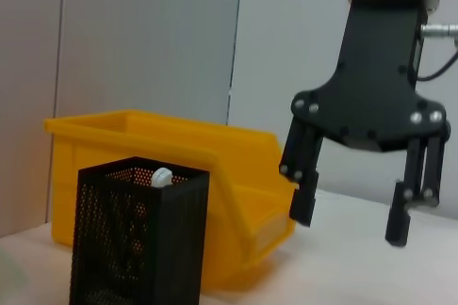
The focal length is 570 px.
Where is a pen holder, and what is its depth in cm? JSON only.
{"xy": [139, 238], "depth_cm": 38.7}
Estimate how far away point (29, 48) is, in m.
0.563
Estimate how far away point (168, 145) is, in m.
0.479
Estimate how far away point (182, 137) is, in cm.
62.1
